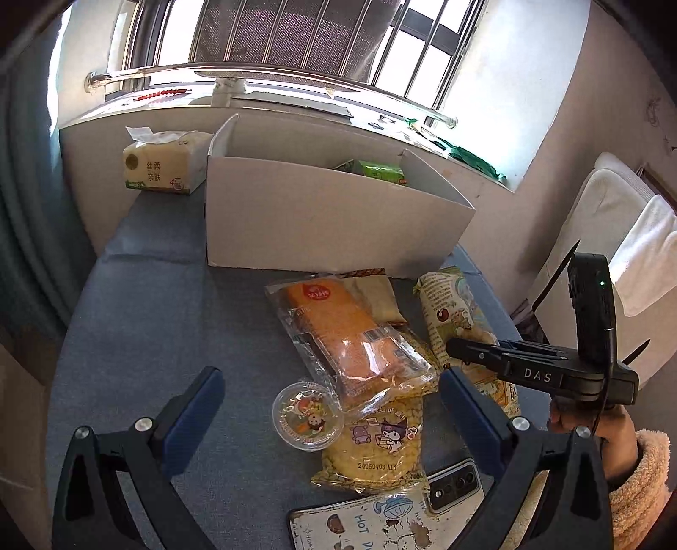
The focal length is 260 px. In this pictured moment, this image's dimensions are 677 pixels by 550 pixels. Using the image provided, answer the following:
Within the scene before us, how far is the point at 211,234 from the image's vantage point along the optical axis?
0.221 m

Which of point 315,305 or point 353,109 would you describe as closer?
point 315,305

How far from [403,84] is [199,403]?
1035 millimetres

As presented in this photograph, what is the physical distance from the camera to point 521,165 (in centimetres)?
55.2

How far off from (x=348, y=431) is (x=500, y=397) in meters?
0.132

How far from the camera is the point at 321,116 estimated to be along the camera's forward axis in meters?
0.433

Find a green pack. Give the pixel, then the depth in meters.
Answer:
(378, 171), 0.301 meters

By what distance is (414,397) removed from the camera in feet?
0.650

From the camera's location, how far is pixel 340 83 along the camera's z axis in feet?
2.164

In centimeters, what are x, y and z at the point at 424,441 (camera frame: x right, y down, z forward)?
(7.7, 12.5, 18.6)

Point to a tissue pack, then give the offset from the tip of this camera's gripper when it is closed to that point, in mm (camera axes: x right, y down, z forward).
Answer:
[162,167], offset (-247, -217, 154)

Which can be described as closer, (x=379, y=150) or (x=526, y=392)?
(x=526, y=392)

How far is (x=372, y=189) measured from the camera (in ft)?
0.716

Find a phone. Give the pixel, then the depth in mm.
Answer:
(455, 486), 151 mm

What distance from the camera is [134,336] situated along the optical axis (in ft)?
0.566

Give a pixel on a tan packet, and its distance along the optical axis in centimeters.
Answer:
(378,292), 26.9 centimeters

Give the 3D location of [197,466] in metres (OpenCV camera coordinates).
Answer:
(-0.092, 0.117, 0.128)

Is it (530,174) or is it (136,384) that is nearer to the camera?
(136,384)

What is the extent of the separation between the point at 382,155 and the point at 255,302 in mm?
320

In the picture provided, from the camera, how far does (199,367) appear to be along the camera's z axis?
17.8cm

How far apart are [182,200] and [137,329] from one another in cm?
22.0

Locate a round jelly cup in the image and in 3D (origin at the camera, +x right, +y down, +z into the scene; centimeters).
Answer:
(307, 414), at (-1.6, 7.7, 15.3)

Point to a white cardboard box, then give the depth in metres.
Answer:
(321, 224), 0.238 metres
